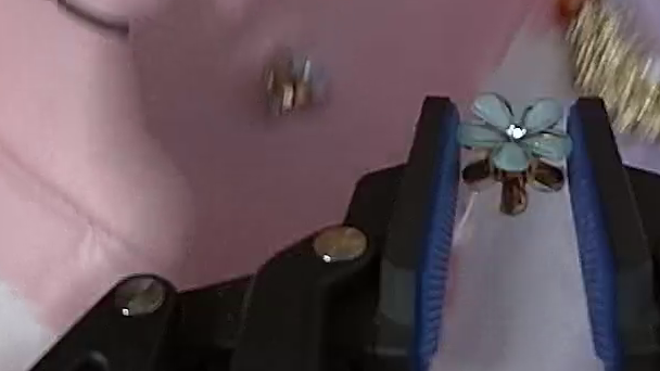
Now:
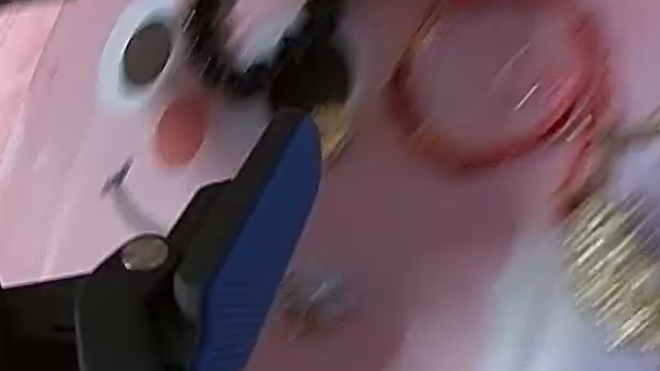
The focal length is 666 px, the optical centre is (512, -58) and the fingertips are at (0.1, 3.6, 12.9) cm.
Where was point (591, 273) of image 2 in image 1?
[591, 66]
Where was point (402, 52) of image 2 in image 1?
out of view
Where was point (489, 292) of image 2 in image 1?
[486, 79]
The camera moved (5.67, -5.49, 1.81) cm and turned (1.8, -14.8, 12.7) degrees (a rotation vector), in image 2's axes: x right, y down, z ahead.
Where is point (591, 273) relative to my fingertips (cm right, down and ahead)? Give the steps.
Same point in image 1: (591, 66)
Lens distortion: too large to triangulate
Depth by eye ~ 15.3 cm
Right of the camera ~ 2.0 cm
Down from the camera ~ 8.4 cm
Offset = (right, down, depth) - fingertips = (2.0, 8.4, 15.3) - (0.1, 3.6, 12.9) = (1.9, 4.8, 2.4) cm
If I closed now, would that point be between the fingertips? no
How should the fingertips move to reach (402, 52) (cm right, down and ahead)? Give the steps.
Same point in image 1: out of view, so can't triangulate
Depth by eye ~ 21.1 cm
Right of the camera ~ -3.6 cm
Down from the camera ~ 3.6 cm
Offset = (right, down, depth) - fingertips = (-3.6, 3.6, 21.1) - (0.1, 3.6, 12.9) = (-3.7, 0.0, 8.2) cm
If I closed now, would that point be between the fingertips? no
